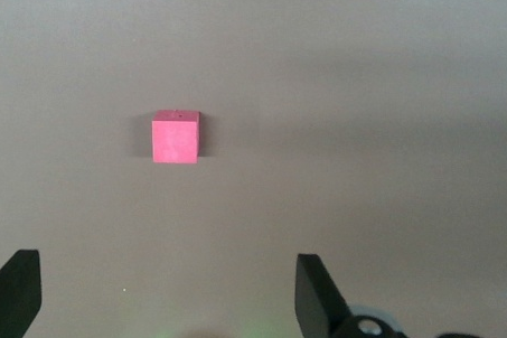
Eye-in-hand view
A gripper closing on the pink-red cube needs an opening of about 6.2 cm.
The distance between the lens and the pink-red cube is 57.6 cm.
